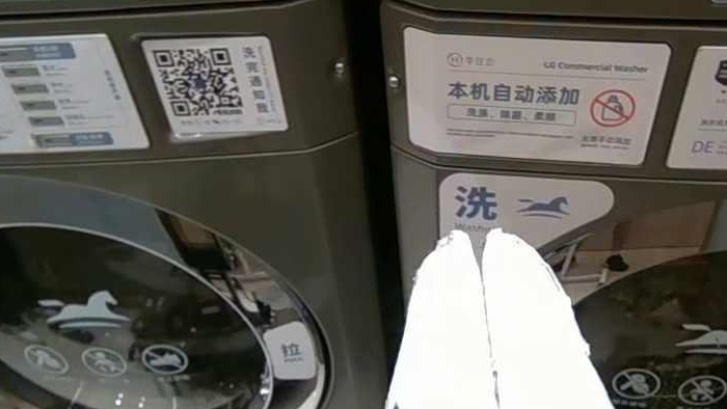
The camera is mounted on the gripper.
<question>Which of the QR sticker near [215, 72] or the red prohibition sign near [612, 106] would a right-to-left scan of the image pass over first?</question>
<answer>The red prohibition sign.</answer>
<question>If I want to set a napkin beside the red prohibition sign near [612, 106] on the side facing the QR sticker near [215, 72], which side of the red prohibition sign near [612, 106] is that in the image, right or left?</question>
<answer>Left.</answer>
